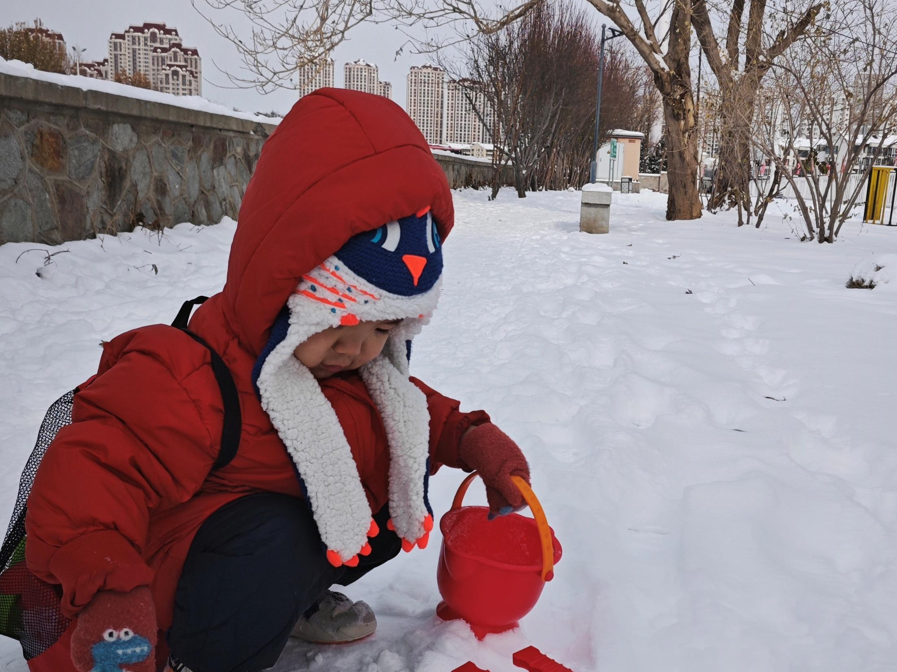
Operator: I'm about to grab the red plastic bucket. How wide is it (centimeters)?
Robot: 12.0 cm
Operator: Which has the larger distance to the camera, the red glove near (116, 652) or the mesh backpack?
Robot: the mesh backpack
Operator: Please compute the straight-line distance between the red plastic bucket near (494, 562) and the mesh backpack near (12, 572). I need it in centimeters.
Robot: 46.1 cm
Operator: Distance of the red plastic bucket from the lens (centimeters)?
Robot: 110.9 cm
